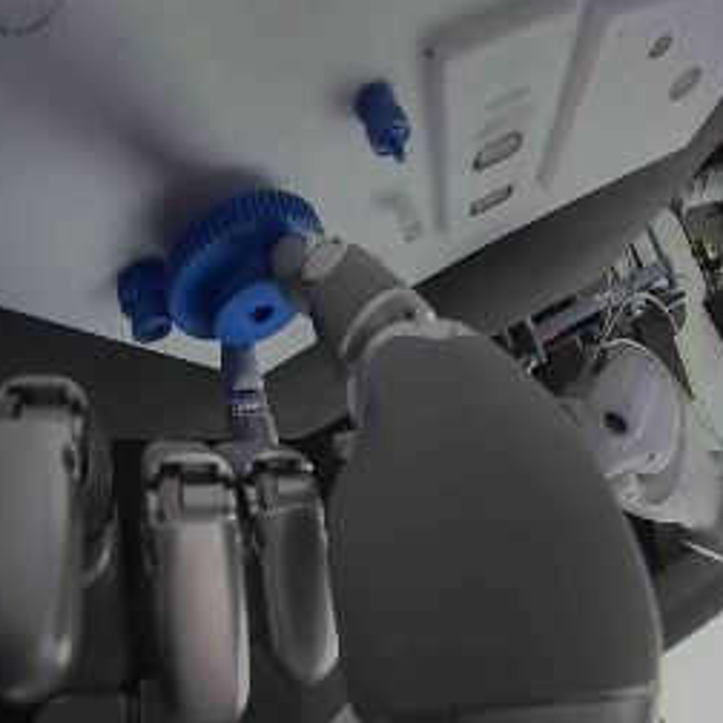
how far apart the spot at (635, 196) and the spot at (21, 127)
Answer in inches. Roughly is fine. 17 inches
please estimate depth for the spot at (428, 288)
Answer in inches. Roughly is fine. 12 inches
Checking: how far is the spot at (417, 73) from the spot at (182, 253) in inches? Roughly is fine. 4 inches
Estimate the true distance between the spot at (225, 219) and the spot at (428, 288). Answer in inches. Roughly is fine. 8 inches
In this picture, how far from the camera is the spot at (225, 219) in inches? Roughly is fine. 5 inches
